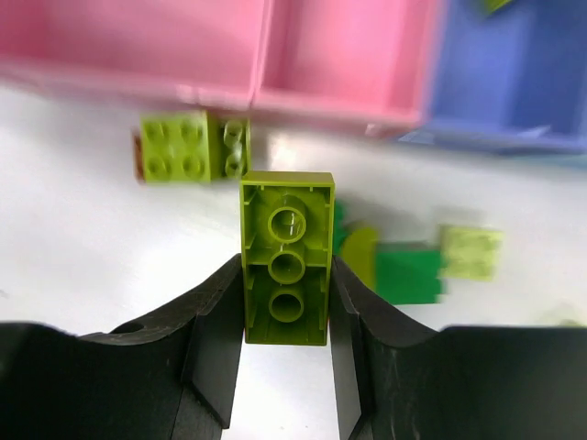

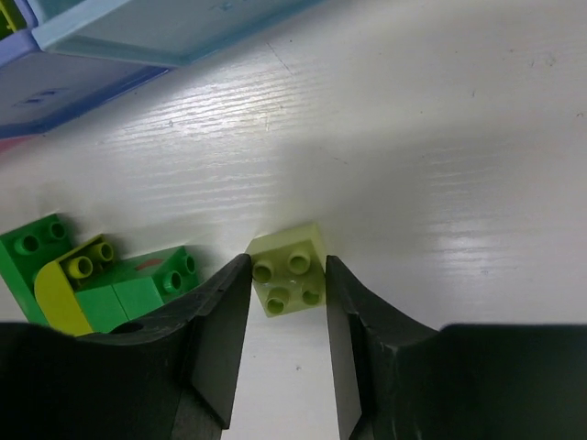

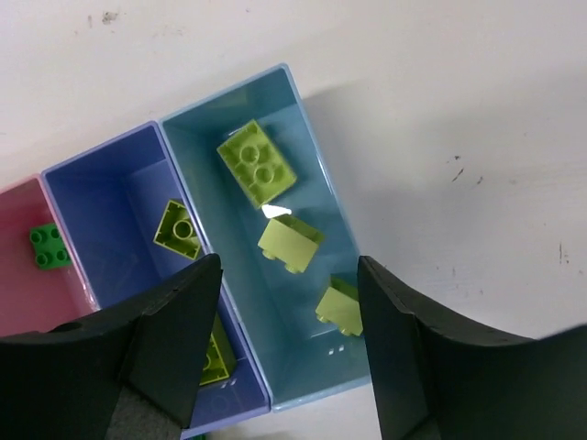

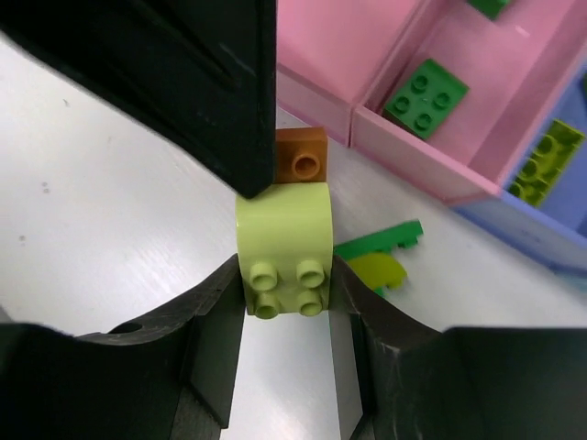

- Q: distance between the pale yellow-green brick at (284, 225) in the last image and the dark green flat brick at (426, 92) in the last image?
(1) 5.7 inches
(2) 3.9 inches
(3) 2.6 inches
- (1)
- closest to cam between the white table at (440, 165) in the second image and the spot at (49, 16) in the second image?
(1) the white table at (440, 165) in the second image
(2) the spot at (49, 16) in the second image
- (2)
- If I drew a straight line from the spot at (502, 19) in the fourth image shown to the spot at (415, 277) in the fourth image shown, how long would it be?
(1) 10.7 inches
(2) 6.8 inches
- (2)
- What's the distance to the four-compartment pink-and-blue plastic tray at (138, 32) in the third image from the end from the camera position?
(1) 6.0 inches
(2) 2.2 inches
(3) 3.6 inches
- (3)
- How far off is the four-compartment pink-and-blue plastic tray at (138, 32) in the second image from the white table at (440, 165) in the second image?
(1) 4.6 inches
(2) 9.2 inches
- (1)
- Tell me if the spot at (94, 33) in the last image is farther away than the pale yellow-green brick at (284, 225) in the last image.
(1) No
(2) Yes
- (1)
